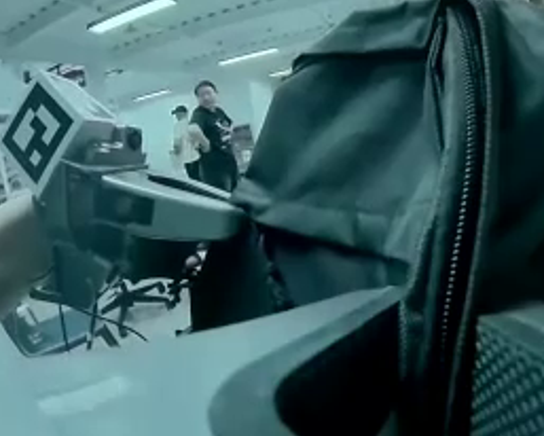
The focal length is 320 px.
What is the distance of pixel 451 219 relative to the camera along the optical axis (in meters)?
0.08

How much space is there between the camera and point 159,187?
25.0 cm

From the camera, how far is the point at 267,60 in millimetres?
4127

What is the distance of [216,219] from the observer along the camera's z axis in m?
0.23

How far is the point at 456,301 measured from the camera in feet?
0.28

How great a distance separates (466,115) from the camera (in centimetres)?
7.7

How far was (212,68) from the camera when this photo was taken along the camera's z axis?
14.433 feet

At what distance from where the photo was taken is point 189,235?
23.1 centimetres
